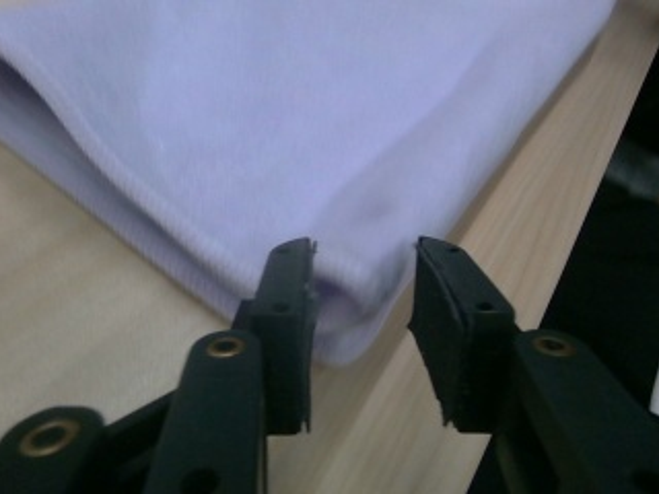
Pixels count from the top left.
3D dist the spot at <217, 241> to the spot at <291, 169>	56 millimeters
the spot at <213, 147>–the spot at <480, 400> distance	136 millimeters
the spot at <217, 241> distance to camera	135 millimeters
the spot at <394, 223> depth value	164 millimeters
